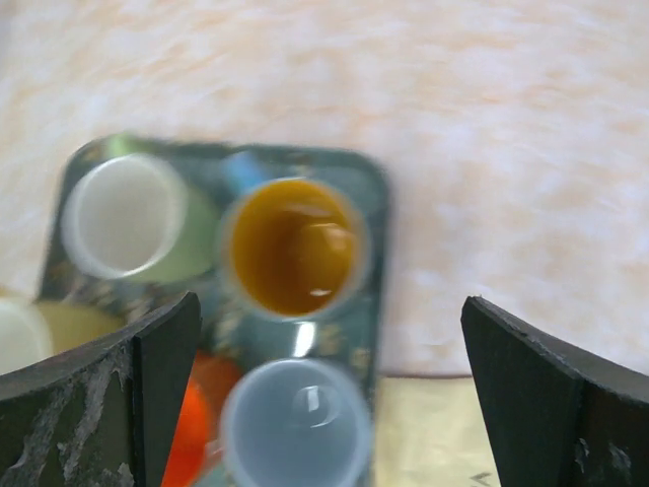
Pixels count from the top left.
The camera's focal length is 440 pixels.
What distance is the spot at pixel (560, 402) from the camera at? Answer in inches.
3.3in
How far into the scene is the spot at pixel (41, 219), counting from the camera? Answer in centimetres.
43.2cm
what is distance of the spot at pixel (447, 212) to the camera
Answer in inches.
14.3in
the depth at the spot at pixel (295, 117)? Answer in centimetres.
40.1cm
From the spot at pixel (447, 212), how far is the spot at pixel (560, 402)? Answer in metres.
0.291m
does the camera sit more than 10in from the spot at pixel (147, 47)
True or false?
true
